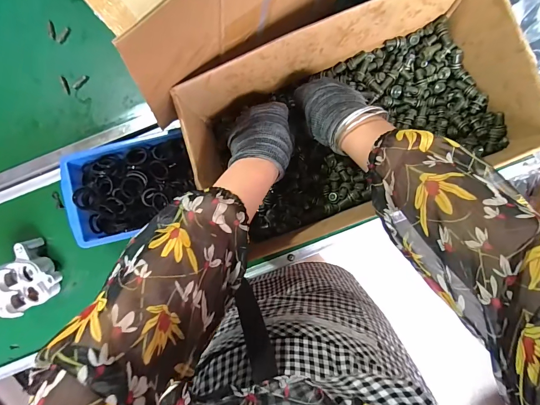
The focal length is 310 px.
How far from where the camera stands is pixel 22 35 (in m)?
0.51

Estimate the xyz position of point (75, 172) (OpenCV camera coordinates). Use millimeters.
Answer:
(-288, -45, 469)

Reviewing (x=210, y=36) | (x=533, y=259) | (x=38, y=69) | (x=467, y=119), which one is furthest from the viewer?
(x=38, y=69)

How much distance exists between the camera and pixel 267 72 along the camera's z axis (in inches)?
15.56

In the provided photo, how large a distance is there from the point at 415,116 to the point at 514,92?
0.359ft

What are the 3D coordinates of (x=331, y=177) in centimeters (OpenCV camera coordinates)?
(8.8, -3.5, 44.1)

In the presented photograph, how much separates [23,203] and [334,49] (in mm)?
535

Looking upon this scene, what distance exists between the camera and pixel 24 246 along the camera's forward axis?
487 millimetres

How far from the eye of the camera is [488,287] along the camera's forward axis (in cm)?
21.7

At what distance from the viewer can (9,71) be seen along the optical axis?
51.0 cm

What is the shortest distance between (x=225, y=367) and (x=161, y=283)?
16.2 cm

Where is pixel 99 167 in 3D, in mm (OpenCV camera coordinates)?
(-244, -51, 453)

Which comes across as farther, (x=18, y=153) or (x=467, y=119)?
(x=18, y=153)

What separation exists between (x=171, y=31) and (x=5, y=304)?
455mm

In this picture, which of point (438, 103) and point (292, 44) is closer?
point (292, 44)

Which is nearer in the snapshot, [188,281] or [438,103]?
[188,281]

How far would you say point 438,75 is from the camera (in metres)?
0.43

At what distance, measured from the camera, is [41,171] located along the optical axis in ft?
1.69

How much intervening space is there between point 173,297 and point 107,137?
1.223ft

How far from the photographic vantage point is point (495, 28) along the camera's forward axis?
1.175 ft

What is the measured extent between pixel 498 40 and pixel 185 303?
44.3 centimetres

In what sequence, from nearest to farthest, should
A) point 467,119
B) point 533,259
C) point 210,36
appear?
point 533,259
point 210,36
point 467,119

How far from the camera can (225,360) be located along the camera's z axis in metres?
0.35
